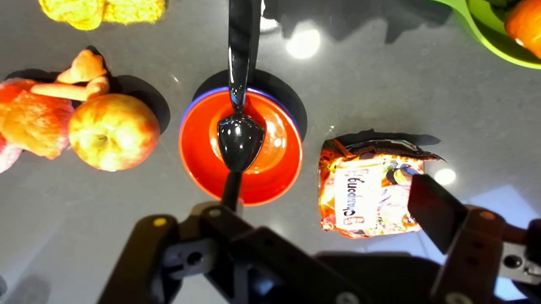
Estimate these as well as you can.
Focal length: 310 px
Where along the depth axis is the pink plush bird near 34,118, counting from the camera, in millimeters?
The camera is 332 millimeters from the pink plush bird near 34,118.
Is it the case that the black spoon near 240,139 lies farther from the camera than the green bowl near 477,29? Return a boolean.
True
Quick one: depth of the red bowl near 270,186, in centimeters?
About 36.9 centimeters from the camera.
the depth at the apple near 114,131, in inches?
It's about 12.4 inches away.
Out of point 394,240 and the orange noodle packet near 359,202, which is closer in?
Closer: the orange noodle packet near 359,202
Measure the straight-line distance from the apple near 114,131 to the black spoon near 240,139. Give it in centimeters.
Around 12.9 centimeters.
